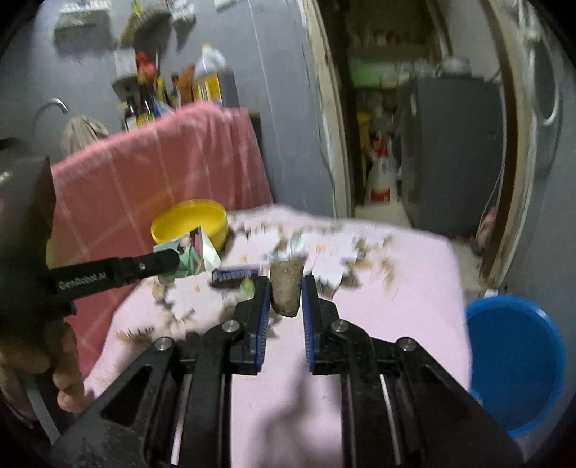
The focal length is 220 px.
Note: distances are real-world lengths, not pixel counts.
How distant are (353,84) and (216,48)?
47.99 inches

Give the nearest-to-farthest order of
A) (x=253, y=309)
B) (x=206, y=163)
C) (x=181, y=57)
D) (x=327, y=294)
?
1. (x=253, y=309)
2. (x=327, y=294)
3. (x=206, y=163)
4. (x=181, y=57)

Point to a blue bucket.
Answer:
[515,364]

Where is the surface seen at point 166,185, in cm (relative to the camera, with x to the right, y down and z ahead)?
(-22.3, -8.1, 37.1)

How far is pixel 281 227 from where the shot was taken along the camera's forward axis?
36.5 centimetres

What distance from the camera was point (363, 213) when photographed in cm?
146.5

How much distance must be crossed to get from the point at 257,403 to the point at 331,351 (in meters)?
0.136

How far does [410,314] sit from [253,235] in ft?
0.899

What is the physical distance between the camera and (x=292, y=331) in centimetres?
21.5

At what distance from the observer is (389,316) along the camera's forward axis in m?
0.191

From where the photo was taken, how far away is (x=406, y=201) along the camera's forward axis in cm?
126.7

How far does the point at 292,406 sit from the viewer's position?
0.138m

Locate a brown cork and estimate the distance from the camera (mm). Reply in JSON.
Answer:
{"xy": [286, 292], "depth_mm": 111}

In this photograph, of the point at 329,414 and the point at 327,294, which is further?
the point at 327,294

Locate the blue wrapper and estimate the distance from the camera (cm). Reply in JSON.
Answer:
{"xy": [234, 275], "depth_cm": 27.6}

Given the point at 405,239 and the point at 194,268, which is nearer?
the point at 194,268

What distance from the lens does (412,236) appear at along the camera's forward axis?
11.55 inches

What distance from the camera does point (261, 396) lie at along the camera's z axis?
0.492 feet

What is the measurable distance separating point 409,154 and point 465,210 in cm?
45.0

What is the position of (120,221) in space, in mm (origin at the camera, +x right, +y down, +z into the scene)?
(-263, -12, 284)
